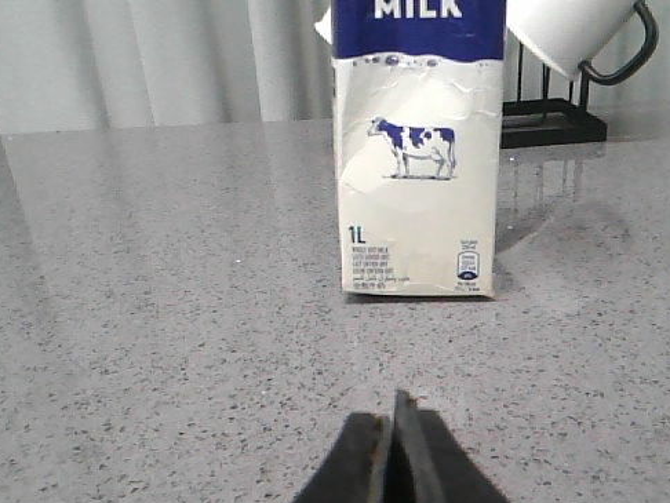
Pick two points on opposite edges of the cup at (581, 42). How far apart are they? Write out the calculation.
Actual size ≈ 10.5 cm
Endpoints: (521, 42), (656, 42)
Size in the image = 656 - 521 = 135 px
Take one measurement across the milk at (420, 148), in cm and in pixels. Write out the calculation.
Actual size ≈ 7.2 cm
Endpoints: (335, 148), (498, 148)
Size in the image = 498 - 335 = 163 px
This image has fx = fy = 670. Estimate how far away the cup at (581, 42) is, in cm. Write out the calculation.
Depth = focal length · actual size / size in the image = 670 · 10.5 / 135 = 52.1 cm
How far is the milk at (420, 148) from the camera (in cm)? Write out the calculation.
Depth = focal length · actual size / size in the image = 670 · 7.2 / 163 = 29.6 cm
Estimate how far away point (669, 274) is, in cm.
35.0
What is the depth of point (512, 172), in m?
0.53
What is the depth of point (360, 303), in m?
0.34
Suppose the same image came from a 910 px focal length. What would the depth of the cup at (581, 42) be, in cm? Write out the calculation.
Depth = focal length · actual size / size in the image = 910 · 10.5 / 135 = 70.8 cm
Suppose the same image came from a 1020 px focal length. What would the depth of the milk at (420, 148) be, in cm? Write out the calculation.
Depth = focal length · actual size / size in the image = 1020 · 7.2 / 163 = 45.1 cm
